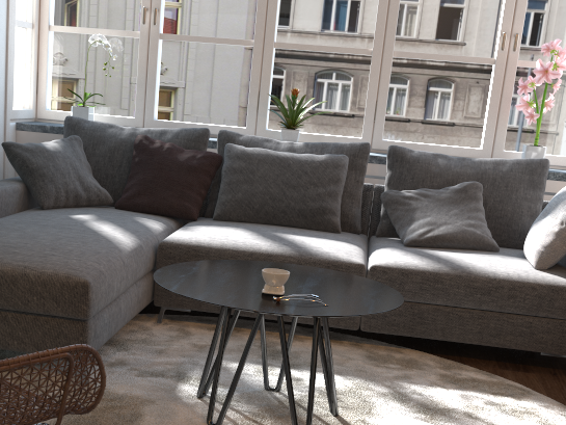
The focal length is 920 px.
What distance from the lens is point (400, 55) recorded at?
5.50 metres

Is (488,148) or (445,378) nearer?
(445,378)

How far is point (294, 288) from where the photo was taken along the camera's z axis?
3.09 meters

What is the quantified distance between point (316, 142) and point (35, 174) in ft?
4.92

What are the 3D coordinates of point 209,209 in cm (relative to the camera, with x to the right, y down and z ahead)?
(-40, -2, 496)

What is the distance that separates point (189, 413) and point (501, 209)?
2.33 meters

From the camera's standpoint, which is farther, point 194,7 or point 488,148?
point 194,7

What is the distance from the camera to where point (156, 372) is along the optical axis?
350cm

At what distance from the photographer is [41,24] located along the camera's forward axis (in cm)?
566

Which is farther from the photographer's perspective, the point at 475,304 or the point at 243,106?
the point at 243,106

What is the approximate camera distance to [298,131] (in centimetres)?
538

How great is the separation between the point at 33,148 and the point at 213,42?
4.57ft

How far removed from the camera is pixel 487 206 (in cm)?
481

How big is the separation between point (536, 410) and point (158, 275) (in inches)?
61.2

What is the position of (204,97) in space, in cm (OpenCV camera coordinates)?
(-526, -754, 6188)

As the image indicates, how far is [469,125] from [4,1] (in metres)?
54.2

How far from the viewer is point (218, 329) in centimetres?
315

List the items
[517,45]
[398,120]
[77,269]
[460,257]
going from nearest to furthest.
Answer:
1. [77,269]
2. [460,257]
3. [517,45]
4. [398,120]

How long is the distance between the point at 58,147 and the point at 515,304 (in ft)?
7.99

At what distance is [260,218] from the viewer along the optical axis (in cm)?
476

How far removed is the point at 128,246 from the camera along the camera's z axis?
12.7 ft

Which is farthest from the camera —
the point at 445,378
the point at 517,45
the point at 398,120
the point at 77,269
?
the point at 398,120

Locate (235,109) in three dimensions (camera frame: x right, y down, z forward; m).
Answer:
(-3.17, -6.65, 61.34)
